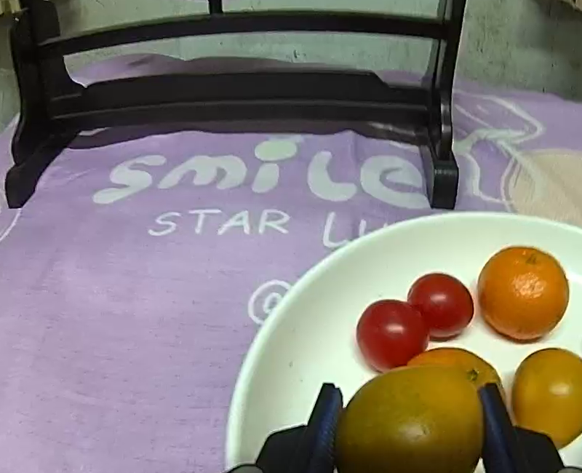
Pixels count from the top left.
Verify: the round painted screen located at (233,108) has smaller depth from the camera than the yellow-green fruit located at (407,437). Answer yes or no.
no
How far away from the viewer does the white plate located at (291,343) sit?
177 millimeters.
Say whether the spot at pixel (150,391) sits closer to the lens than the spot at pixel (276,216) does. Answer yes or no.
yes
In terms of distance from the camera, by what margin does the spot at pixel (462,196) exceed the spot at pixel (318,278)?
99 millimeters, approximately.
